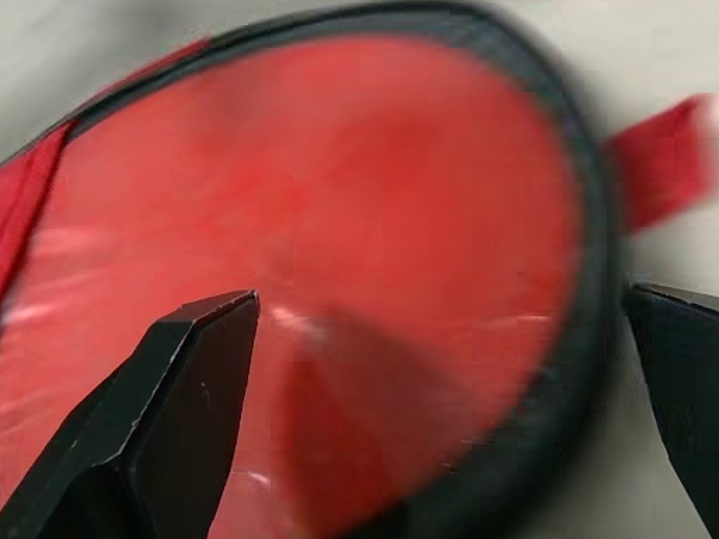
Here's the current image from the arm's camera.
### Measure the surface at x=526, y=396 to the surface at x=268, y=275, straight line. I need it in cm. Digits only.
5.9

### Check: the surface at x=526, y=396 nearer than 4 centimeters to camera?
no

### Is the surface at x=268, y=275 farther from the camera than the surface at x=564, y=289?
yes

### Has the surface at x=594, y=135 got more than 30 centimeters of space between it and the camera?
no

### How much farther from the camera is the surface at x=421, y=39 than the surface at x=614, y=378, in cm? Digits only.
5.4

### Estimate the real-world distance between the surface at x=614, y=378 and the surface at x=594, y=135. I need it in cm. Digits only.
5.5

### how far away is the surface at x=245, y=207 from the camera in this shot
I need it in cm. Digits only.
13.5

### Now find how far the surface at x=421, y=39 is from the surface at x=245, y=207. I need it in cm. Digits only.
6.8

